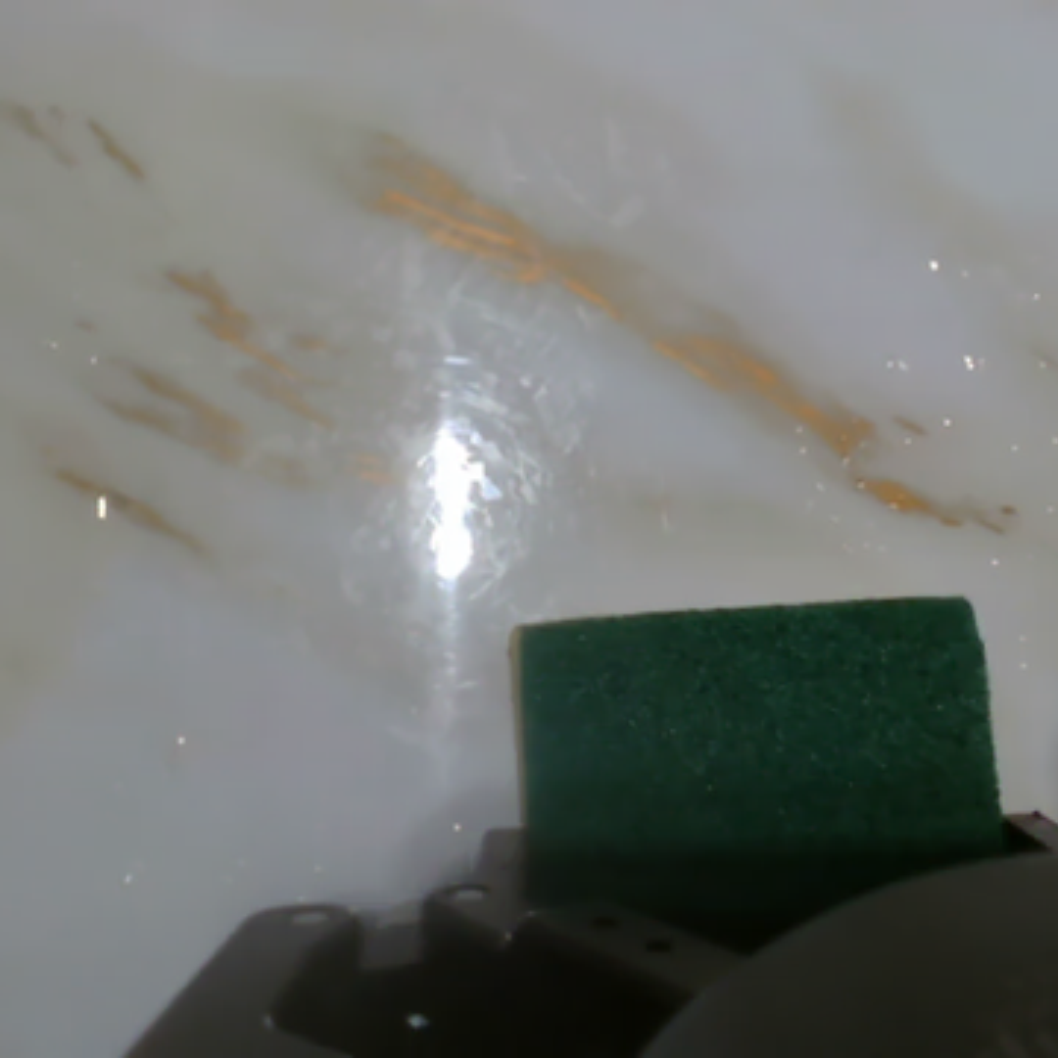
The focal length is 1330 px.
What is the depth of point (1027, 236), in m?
0.241
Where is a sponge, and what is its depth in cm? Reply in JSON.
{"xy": [756, 739], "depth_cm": 14.7}
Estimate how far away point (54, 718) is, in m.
0.225
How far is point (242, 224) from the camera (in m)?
0.236
